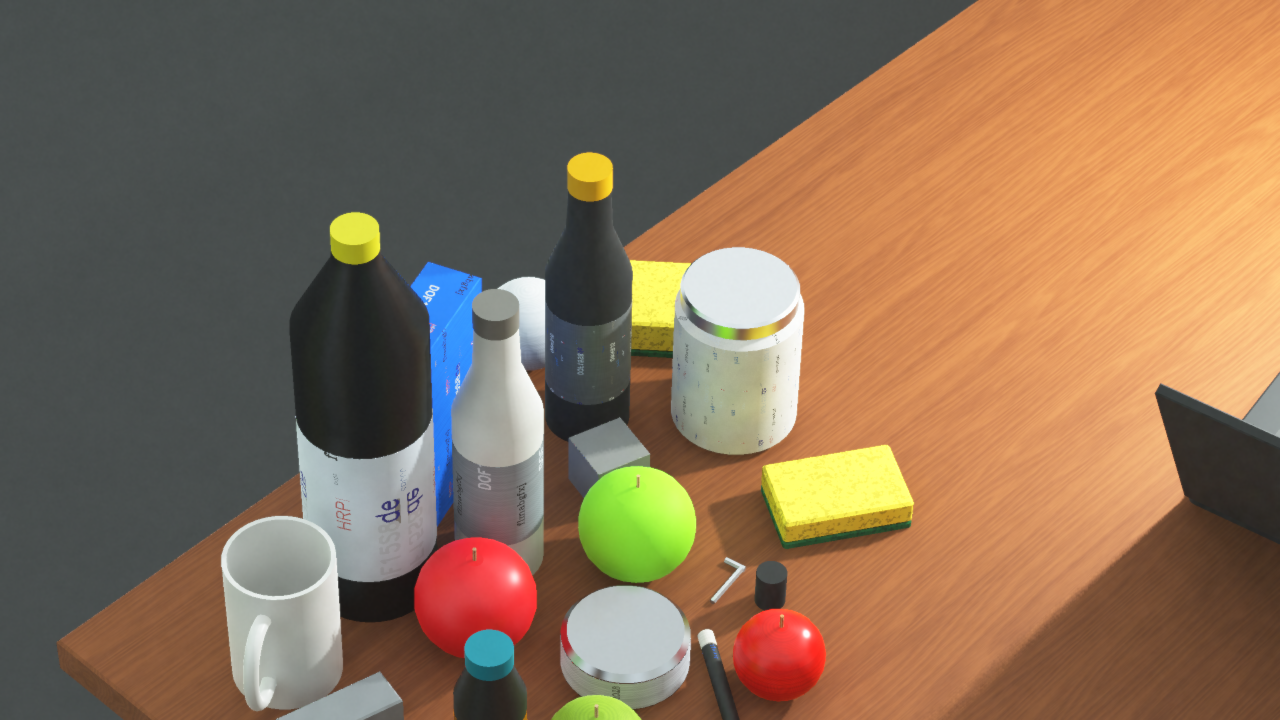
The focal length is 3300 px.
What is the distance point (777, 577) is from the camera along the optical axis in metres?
2.20

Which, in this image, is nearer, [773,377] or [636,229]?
[773,377]

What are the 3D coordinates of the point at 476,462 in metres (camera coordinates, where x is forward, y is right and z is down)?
(2.144, -0.106, 0.067)

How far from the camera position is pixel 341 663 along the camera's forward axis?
2.16 m

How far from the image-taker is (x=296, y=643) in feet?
6.89

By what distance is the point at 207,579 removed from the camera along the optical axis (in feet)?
7.29

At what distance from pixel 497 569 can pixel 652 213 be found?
1.61 meters

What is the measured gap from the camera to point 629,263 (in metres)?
2.24

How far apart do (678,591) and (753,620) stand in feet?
0.32

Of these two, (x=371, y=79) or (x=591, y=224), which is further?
(x=371, y=79)

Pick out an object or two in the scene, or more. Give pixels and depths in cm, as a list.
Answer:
- jar (736, 351): 224.0 cm
- can (625, 645): 214.1 cm

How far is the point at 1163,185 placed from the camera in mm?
2536

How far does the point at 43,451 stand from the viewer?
342.3 centimetres

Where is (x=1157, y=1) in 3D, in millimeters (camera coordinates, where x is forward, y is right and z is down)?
(2703, 424, -294)

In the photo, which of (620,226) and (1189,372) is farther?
(620,226)

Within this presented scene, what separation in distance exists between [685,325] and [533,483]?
16.8 cm

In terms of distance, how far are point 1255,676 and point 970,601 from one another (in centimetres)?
19.4

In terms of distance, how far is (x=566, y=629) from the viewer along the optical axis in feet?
7.05
